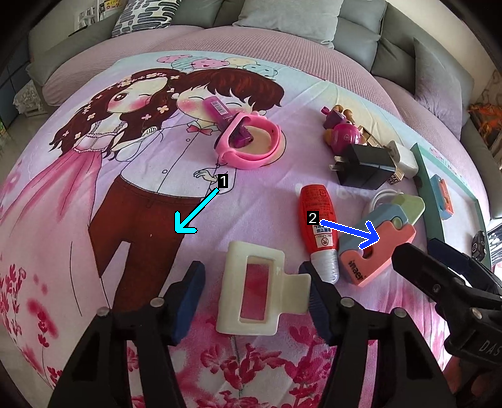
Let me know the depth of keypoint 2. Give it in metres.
0.118 m
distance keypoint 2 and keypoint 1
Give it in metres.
0.144 m
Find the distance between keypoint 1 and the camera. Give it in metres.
0.129 m
